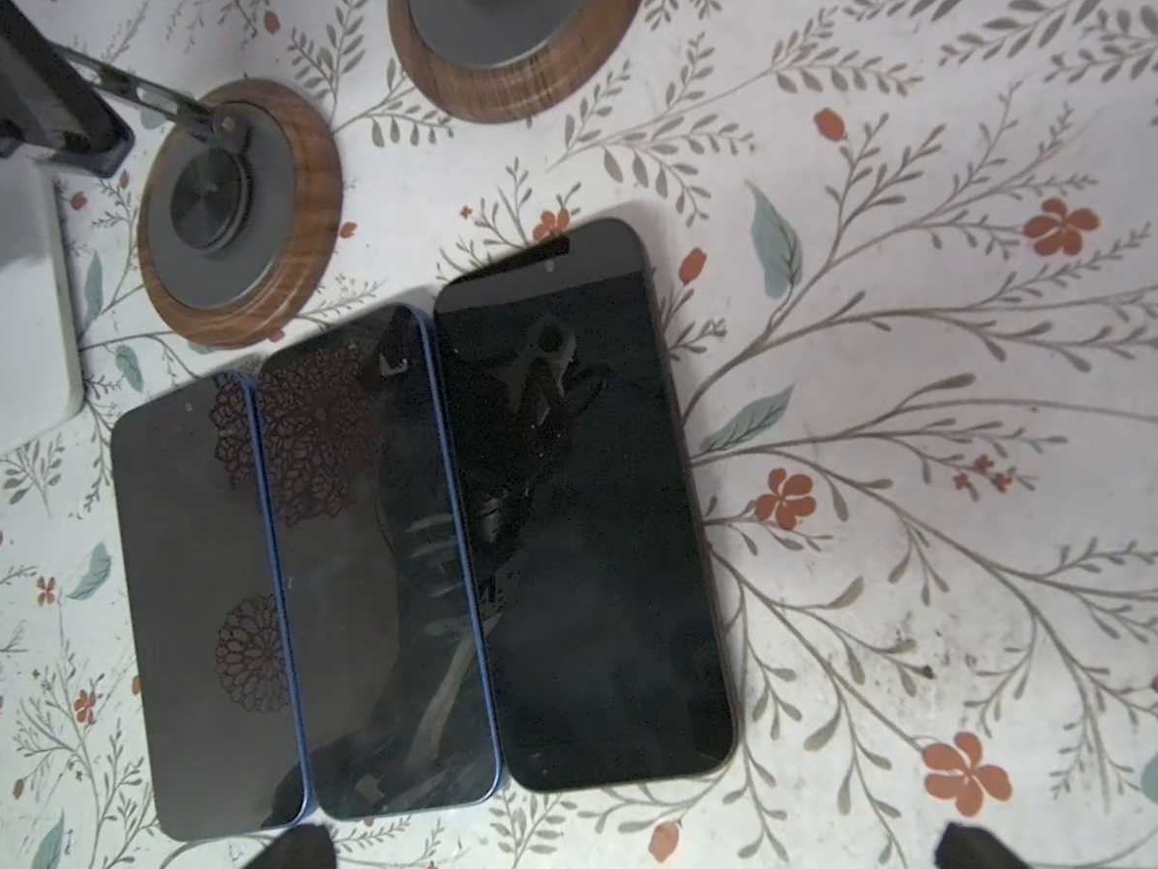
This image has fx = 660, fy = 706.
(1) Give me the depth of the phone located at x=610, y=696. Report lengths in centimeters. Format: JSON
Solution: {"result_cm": 18.1}
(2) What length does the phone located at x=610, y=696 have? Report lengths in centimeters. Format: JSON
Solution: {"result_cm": 14.5}
